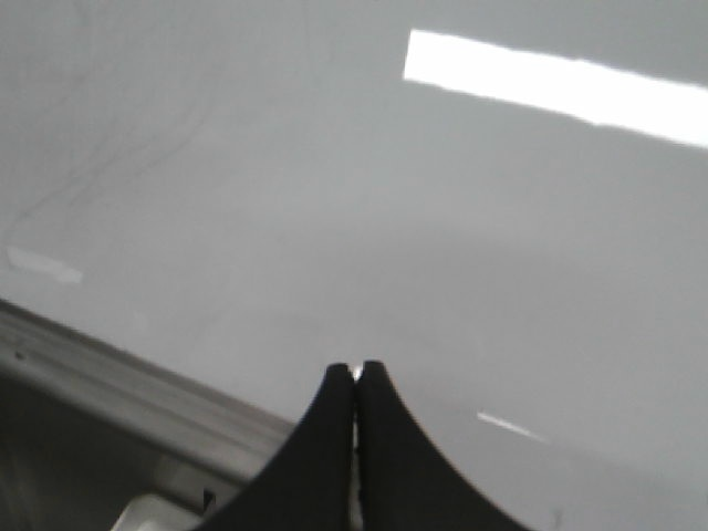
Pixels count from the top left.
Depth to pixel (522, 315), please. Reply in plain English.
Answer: From the viewpoint of this photo, pixel (522, 315) is 161 mm away.
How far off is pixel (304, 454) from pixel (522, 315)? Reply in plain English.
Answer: Pixel (522, 315) and pixel (304, 454) sit about 101 mm from each other.
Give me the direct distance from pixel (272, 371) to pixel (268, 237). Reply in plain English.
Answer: The vector from pixel (272, 371) to pixel (268, 237) has a length of 42 mm.
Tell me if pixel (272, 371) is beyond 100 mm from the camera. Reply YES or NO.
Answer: YES
